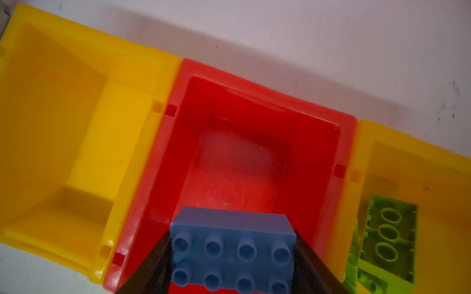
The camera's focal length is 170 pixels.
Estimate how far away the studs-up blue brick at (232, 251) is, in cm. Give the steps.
Real span: about 5.5 cm
Edge pixels: (171, 246), (293, 256)
Apparent span = sqrt((293 - 171)^2 + (256 - 246)^2) = 122 px
Distance from the camera = focal length * real span / apparent span = 170 * 5.5 / 122 = 7.7 cm
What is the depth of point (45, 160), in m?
0.15
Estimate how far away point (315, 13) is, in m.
0.20
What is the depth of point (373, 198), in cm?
16.0
